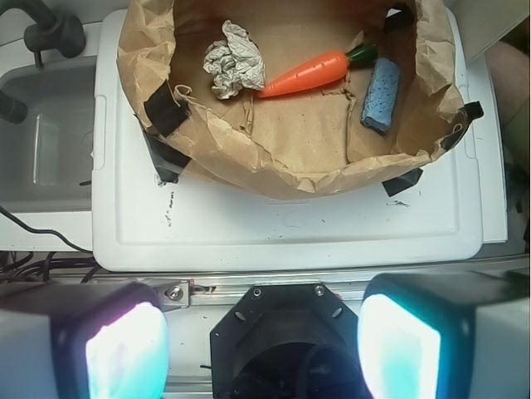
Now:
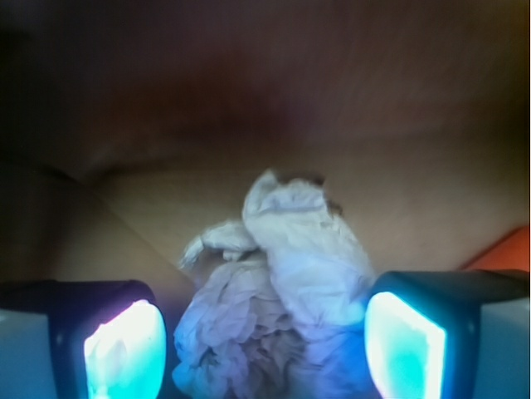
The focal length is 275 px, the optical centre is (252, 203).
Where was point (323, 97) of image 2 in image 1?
[254, 11]
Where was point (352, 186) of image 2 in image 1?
[264, 44]
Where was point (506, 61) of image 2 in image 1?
out of view
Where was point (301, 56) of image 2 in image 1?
out of view
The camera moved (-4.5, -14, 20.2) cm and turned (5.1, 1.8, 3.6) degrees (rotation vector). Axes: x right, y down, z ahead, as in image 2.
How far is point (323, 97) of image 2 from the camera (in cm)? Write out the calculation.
Same point in image 1: (254, 11)
Lens distortion: too large to triangulate
Depth ≈ 9.6 cm
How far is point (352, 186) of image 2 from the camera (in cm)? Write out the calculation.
Same point in image 1: (264, 44)
Lens distortion: small
Corrected for the turn = (264, 44) rotated by (-5.1, -1.8, -3.6) degrees = (246, 75)
Parallax in y = 75 − 186 = -111 px
Pixels from centre = 75 − 203 = -128 px
Depth = (focal length × move down − pixels from centre × move ahead) ÷ parallax = (275 × (-14) − (-128) × 20.2) ÷ (-111) = (-3850 − (-2585.6)) ÷ (-111) = -1264.4 ÷ (-111) = 11.4 cm
